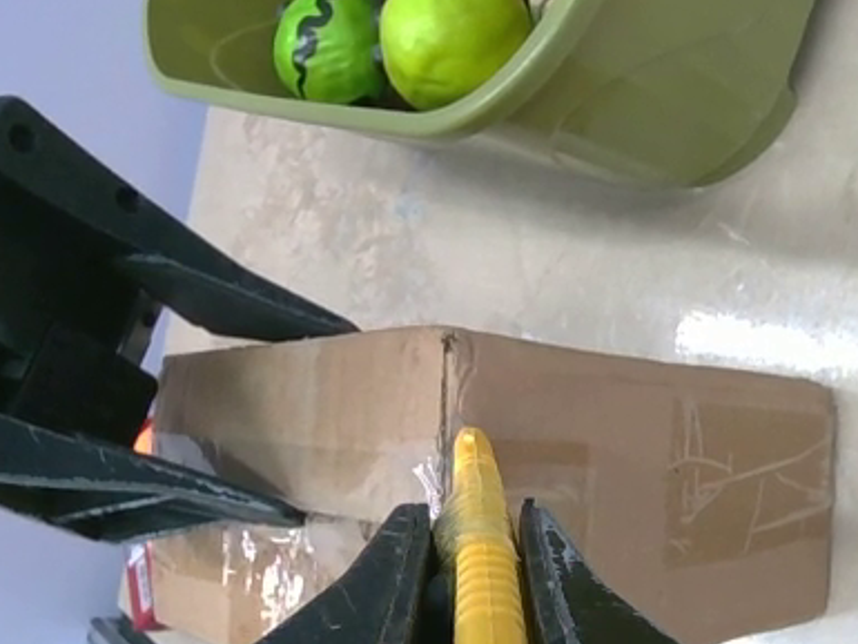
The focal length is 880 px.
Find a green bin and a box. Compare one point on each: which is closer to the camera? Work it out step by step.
Green bin: at (649, 79), depth ≈ 32.5 cm
Box: at (687, 477), depth ≈ 27.1 cm
Compare the depths: 27.1 < 32.5
Closer to the camera: box
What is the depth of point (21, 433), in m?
0.23
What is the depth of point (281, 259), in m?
0.71
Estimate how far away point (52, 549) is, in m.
0.87
